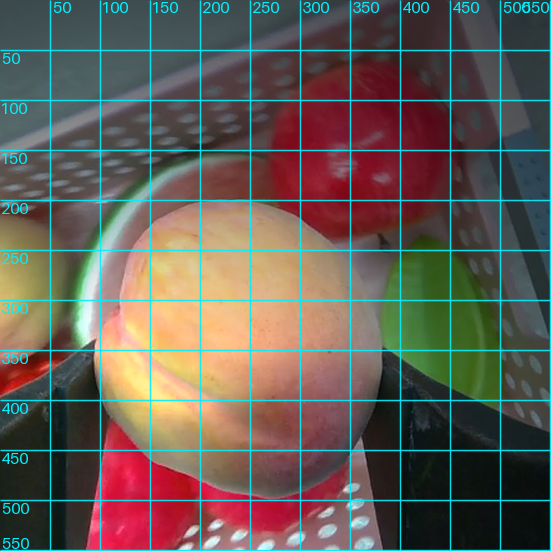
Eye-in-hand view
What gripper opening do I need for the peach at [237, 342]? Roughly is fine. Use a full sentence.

Side to side, the width of the peach at [237, 342] is about 6 centimeters.

